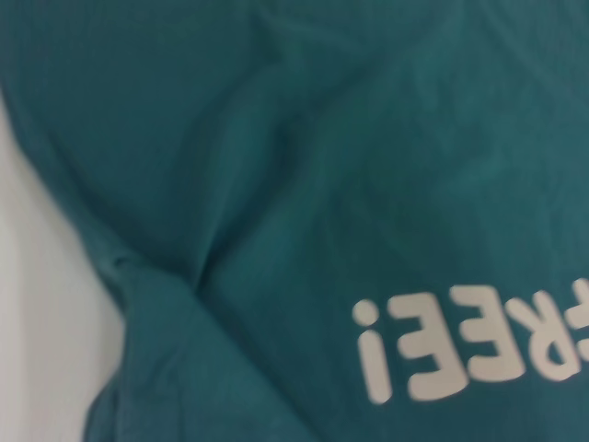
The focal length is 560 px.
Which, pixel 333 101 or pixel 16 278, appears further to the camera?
pixel 333 101

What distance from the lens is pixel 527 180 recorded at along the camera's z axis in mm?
376

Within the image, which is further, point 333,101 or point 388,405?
point 333,101

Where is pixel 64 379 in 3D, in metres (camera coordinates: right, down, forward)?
(-0.093, 0.064, 0.235)

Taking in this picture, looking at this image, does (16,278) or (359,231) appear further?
(359,231)

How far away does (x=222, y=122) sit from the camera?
31.8 cm

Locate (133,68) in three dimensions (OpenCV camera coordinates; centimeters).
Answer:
(-8.8, -8.9, 32.1)

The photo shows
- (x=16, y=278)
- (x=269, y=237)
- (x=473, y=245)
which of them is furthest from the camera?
(x=473, y=245)

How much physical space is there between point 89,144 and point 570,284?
11.34 inches

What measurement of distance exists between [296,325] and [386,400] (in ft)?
0.182

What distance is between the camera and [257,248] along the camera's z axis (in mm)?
280

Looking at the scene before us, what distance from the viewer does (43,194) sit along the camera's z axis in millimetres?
270

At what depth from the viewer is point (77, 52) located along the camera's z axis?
0.313m

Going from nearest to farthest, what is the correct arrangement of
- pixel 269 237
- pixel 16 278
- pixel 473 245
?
pixel 16 278 < pixel 269 237 < pixel 473 245

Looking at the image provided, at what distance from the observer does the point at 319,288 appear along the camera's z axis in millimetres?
287

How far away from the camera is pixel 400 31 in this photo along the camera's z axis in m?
0.408

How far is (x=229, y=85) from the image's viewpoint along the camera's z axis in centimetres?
33.5

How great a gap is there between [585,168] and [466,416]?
21.7cm

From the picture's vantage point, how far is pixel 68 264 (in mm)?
258

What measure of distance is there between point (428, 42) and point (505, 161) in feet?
0.347

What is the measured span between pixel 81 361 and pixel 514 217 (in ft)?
0.870

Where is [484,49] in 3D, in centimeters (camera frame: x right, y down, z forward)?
(14.8, -13.3, 42.8)

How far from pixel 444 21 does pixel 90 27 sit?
0.258 m
